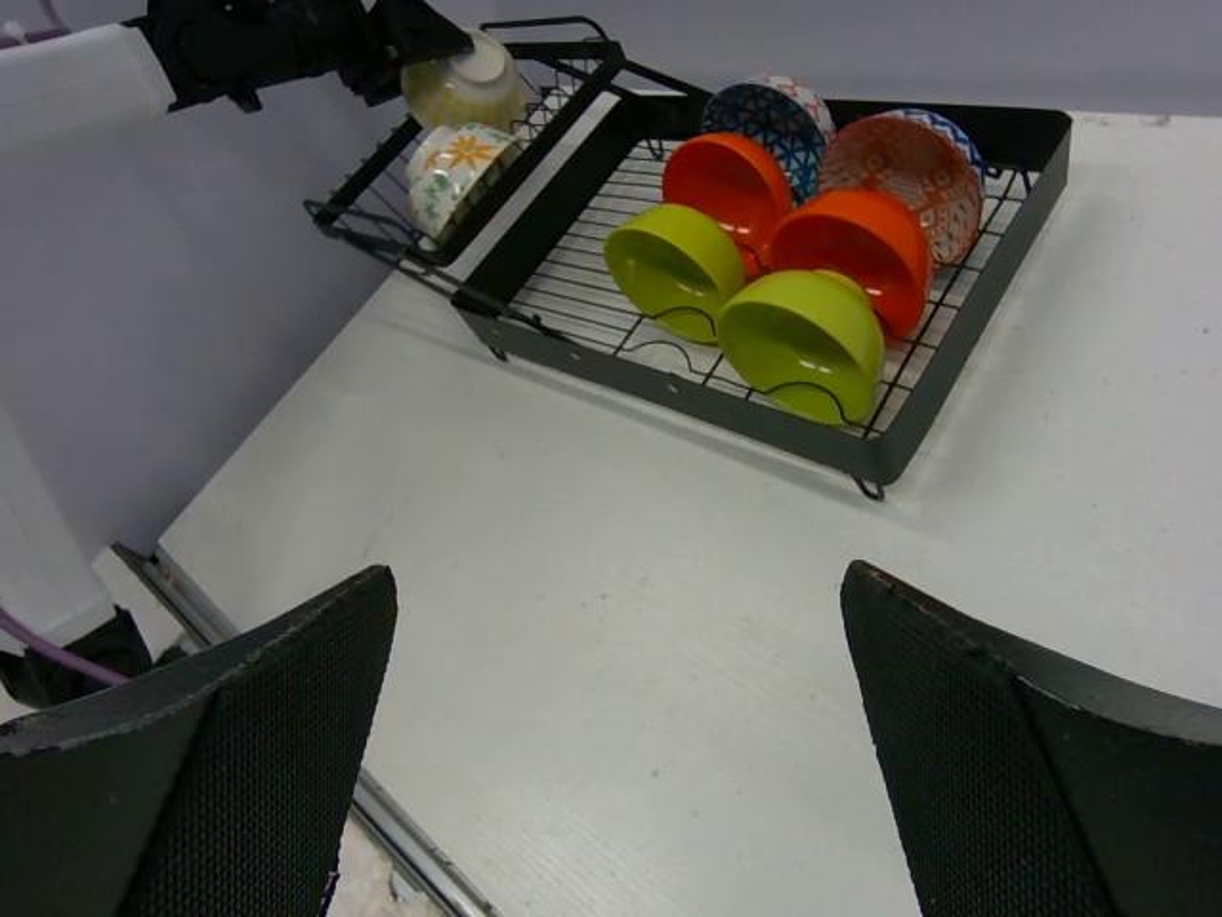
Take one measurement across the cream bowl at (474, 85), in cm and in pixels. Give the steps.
Actual span: about 10.4 cm
Opposite edges: (403, 78), (522, 83)
Span in pixels = sqrt((522 - 403)^2 + (83 - 78)^2) = 119 px
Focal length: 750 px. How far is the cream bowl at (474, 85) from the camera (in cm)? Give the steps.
Depth = focal length * actual span / span in pixels = 750 * 10.4 / 119 = 65.5 cm
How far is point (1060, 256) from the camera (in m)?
0.508
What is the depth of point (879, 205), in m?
0.449
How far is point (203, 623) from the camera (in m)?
0.651
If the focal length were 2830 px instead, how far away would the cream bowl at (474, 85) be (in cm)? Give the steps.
Depth = focal length * actual span / span in pixels = 2830 * 10.4 / 119 = 247.3 cm
